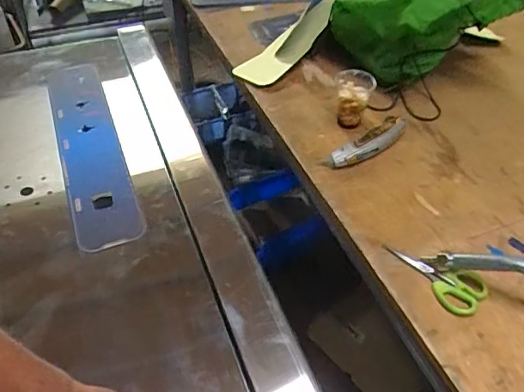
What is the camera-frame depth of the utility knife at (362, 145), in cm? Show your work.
Edges: (330, 167), (404, 121)
Real size across the line of sight ≈ 13.7 cm
Apparent size = √((404 - 330)² + (167 - 121)²) = 87 px
Focal length ≈ 500 px
Distance = focal length · real size / apparent size = 500 · 13.7 / 87 = 78.7 cm
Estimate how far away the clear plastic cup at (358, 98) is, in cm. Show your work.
Edges: (355, 68), (355, 127)
Real size across the line of sight ≈ 9.6 cm
Apparent size = 127 - 68 = 59 px
Distance = focal length · real size / apparent size = 500 · 9.6 / 59 = 81.4 cm
